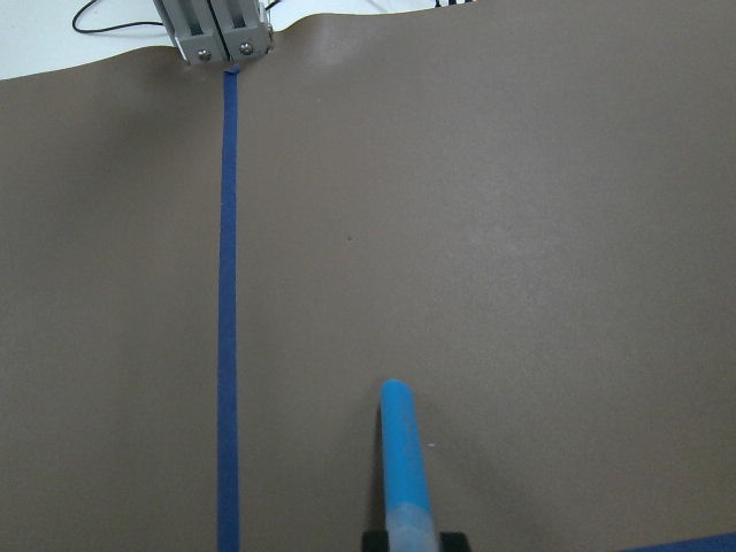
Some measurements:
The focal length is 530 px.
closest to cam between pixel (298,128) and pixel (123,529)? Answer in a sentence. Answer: In the comparison between pixel (298,128) and pixel (123,529), the closer to the camera is pixel (123,529).
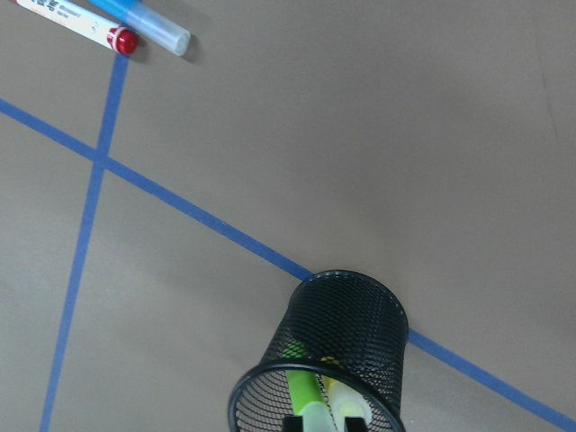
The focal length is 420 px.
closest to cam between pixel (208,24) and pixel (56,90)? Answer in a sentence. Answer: In the comparison between pixel (208,24) and pixel (56,90), the closer to the camera is pixel (208,24).
